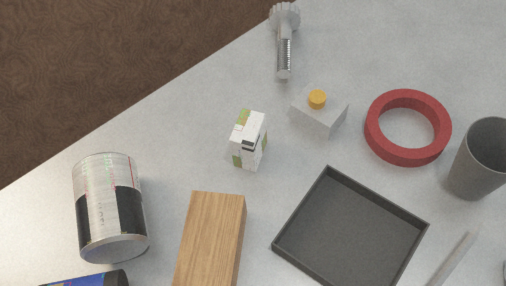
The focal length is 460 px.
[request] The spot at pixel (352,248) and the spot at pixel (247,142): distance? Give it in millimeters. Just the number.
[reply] 170
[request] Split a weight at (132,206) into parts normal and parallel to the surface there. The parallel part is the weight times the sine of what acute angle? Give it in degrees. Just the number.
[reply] 54
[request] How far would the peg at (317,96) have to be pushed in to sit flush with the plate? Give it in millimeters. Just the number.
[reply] 14
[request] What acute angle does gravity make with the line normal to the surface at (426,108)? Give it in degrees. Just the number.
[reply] 90
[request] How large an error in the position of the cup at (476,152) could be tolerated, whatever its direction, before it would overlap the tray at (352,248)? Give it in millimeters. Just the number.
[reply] 60
